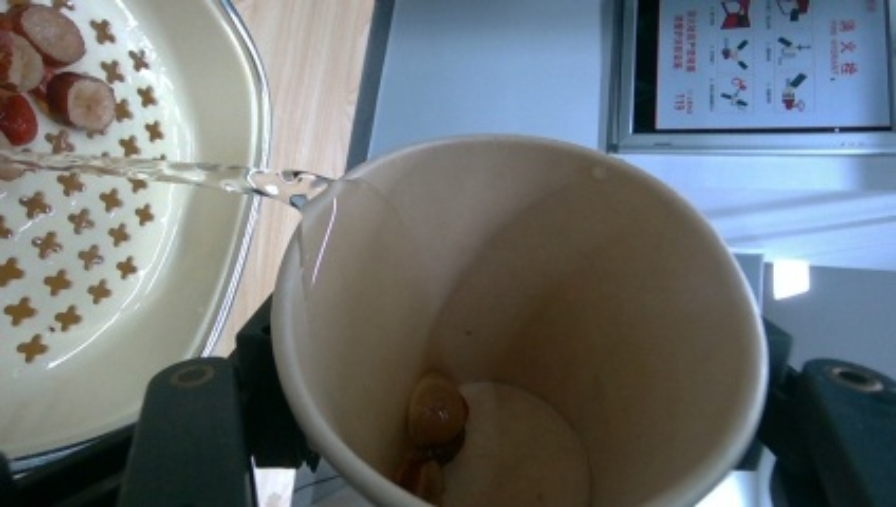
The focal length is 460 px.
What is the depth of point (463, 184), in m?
0.100
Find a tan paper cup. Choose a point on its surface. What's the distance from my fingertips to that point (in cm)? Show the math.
Where the fingertips would meet: at (483, 279), depth ~ 11.2 cm
Tan paper cup: at (499, 263), depth ~ 12.1 cm
Ahead = object depth - fingertip depth = 12.1 - 11.2 = 0.9 cm
Right of the fingertips ~ 0.5 cm
Down from the fingertips ~ -0.4 cm
Straight-line distance = sqrt(ahead**2 + right**2 + down**2) = sqrt(0.9**2 + 0.5**2 + (-0.4)**2) = 1.1 cm
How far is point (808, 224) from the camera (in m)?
1.546
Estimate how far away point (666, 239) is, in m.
0.087
